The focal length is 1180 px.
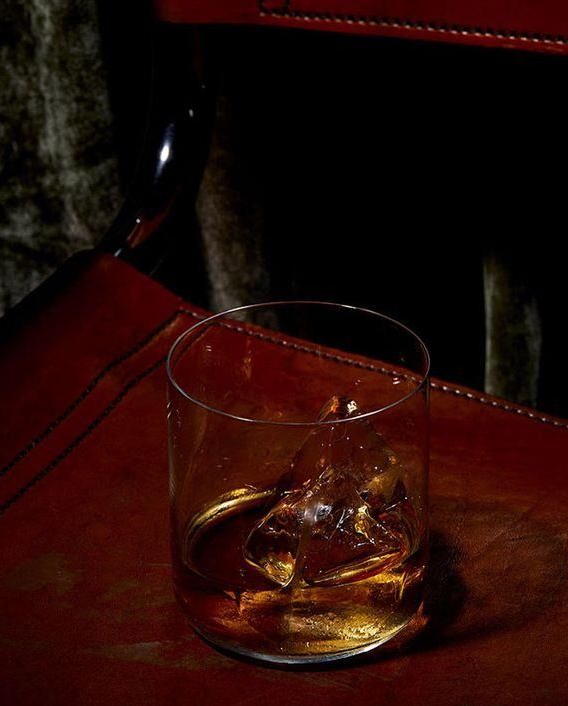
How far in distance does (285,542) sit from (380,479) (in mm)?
59

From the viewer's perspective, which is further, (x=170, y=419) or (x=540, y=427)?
(x=540, y=427)

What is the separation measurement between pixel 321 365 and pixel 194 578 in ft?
0.77

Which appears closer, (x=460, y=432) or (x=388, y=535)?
(x=388, y=535)

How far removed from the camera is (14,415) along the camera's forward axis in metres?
0.71

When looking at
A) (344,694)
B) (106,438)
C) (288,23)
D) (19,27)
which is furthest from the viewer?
(19,27)

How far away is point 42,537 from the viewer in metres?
0.63

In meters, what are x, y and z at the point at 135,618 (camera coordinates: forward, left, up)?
(0.57, 0.07, -0.13)

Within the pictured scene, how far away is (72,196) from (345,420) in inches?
29.4

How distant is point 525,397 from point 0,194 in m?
0.55

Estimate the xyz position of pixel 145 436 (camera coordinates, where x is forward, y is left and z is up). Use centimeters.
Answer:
(70, 8, -5)

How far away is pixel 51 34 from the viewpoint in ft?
3.60

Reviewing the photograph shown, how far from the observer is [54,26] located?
1.09 metres

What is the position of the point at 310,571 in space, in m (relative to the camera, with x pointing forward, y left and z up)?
(0.54, -0.01, -0.10)

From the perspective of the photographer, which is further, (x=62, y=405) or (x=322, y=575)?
(x=62, y=405)

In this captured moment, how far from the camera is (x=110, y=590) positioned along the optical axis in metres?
0.59

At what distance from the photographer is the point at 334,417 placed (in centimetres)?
63

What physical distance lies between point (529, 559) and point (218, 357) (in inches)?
7.7

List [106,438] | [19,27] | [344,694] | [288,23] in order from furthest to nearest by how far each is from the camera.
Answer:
[19,27]
[288,23]
[106,438]
[344,694]

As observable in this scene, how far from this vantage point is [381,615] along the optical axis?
0.54 meters

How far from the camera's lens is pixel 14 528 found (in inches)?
25.0

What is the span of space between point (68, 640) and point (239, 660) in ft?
0.27

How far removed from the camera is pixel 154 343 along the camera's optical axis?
783 mm
